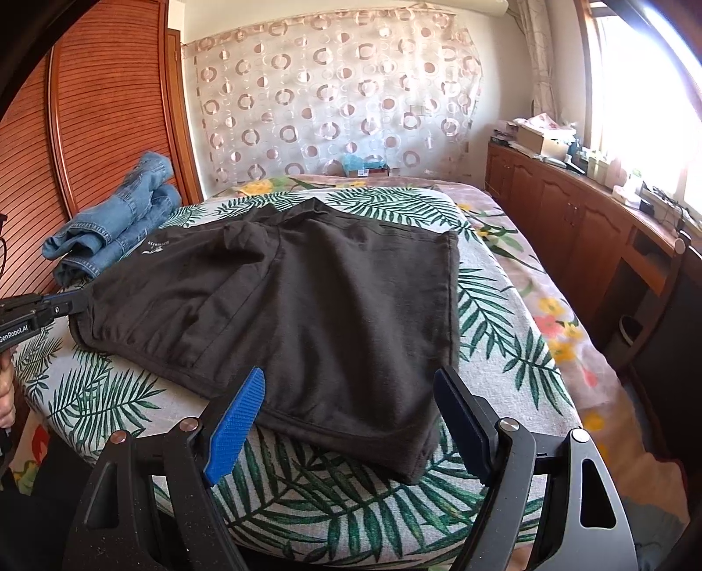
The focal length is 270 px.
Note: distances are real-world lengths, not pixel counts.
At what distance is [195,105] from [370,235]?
2.40 m

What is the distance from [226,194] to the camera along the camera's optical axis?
1.26 m

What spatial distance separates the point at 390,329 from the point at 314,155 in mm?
2102

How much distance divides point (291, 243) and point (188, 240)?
6.15 inches

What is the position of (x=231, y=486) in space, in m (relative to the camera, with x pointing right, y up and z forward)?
(-0.060, -0.095, 0.104)

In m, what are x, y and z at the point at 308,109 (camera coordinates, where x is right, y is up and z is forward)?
(-0.307, 1.438, 1.666)

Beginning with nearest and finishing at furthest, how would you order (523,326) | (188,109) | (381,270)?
(523,326)
(381,270)
(188,109)

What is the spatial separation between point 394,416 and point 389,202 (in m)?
0.33

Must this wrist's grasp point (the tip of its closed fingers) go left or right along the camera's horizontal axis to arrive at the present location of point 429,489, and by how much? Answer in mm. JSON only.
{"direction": "right", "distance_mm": 37}

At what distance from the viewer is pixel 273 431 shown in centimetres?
13.1

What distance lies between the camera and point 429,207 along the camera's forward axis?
366 millimetres

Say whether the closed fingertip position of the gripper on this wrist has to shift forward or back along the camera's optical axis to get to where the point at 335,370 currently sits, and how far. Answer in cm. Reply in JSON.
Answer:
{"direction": "forward", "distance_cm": 2.5}

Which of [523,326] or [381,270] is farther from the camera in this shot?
[381,270]

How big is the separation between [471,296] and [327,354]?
129 millimetres

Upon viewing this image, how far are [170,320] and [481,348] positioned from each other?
0.789 feet

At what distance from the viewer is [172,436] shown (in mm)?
61

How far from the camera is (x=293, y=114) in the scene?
168.9cm

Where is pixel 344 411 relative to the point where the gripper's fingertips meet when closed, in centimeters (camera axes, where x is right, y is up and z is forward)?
(-0.4, -2.1, 0.3)

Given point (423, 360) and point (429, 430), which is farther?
point (423, 360)

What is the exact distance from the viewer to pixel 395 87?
152.4 centimetres

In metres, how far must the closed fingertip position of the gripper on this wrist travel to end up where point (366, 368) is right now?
0.02

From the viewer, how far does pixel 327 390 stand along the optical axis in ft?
0.47

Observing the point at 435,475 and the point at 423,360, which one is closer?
the point at 435,475

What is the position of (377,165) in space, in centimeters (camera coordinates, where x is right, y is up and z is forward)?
(21.3, 99.8, 183.8)

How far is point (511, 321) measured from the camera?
0.18m

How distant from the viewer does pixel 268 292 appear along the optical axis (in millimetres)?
209

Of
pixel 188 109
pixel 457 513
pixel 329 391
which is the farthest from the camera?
pixel 188 109
